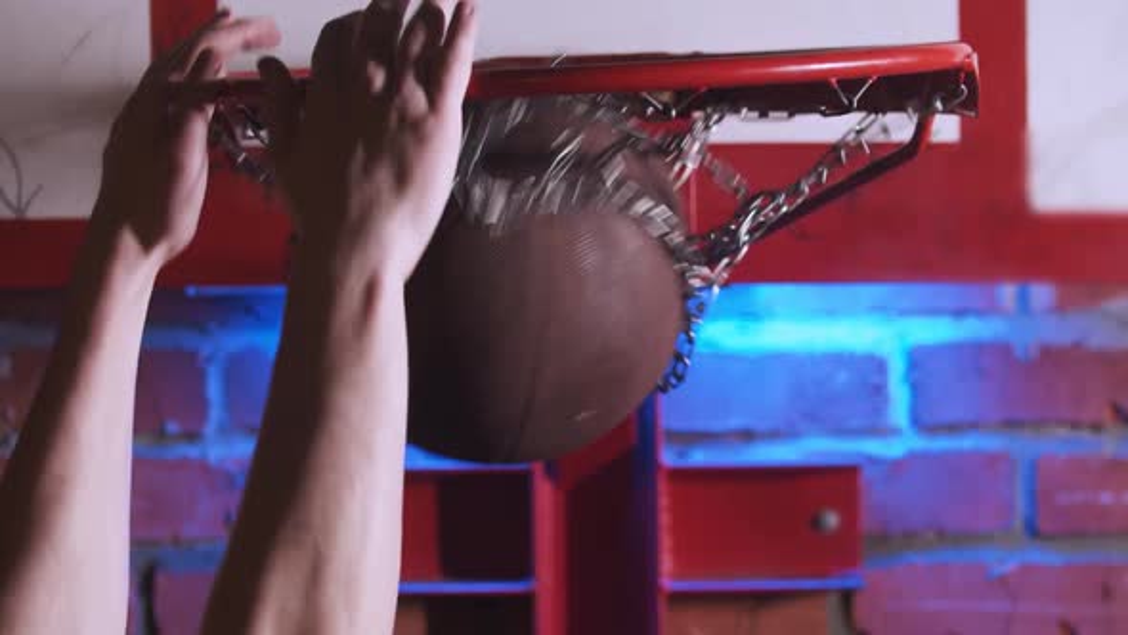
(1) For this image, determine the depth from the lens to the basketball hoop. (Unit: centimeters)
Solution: 103.6 centimeters
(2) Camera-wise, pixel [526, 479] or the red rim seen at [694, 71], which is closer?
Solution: The red rim seen at [694, 71]
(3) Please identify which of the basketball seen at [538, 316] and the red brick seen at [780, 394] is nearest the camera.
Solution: The basketball
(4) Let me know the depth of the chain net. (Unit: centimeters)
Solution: 95.9 centimeters
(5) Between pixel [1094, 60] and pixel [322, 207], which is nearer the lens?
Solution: Pixel [322, 207]
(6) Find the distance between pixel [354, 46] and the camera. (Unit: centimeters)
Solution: 91.4 centimeters
